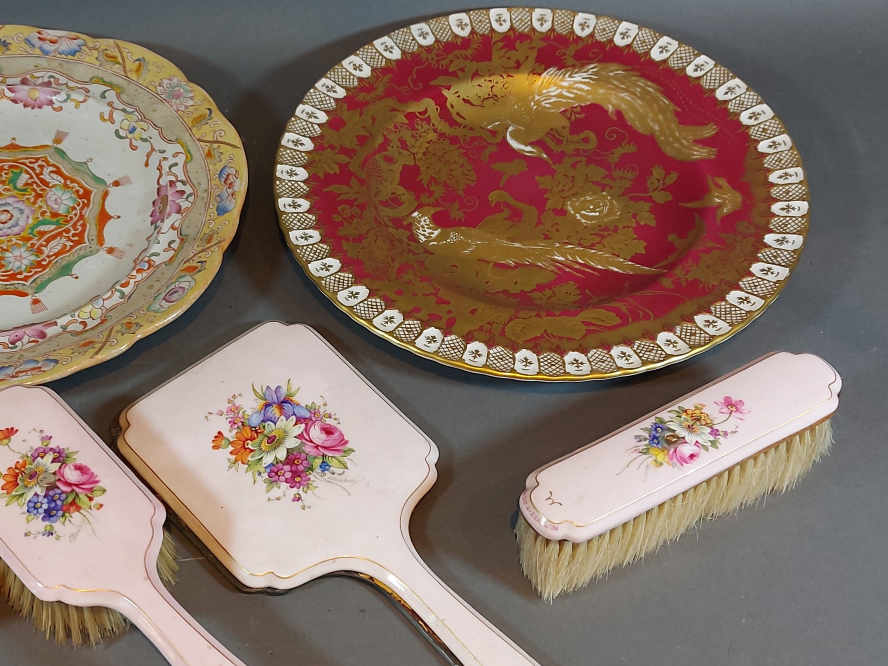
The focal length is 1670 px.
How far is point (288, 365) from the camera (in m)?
0.766
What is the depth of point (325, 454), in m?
0.742
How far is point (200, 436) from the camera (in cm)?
74.9
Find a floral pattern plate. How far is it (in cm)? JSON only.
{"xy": [542, 195], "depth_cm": 83.7}
